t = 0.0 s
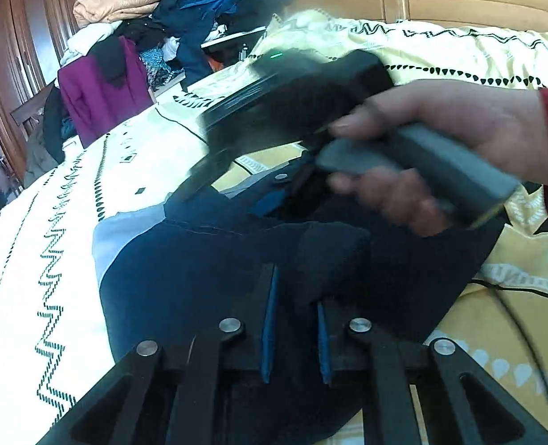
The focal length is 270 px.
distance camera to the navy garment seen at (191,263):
21.2 centimeters.
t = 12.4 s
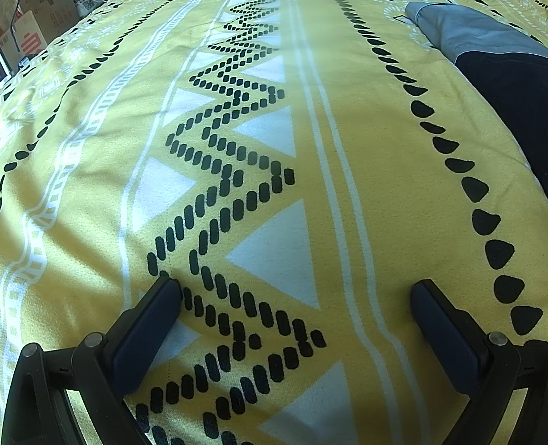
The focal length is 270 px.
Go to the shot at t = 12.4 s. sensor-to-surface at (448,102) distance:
16.0 centimeters.
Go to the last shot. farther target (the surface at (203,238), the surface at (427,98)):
The surface at (427,98).
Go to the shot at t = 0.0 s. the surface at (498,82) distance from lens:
35.0 centimeters.
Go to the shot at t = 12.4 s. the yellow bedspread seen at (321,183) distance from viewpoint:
13.0 centimeters.
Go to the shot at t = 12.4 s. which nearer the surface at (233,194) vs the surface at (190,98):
The surface at (233,194).
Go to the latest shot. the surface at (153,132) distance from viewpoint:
16.1 centimeters.
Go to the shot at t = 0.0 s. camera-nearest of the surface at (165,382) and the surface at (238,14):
The surface at (165,382).
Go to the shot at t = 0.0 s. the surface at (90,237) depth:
36.9 centimeters.
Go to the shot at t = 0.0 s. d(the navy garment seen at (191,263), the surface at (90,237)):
27.5 centimeters.
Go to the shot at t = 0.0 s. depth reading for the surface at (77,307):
25.8 centimeters.
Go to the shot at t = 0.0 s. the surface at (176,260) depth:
21.4 centimeters.
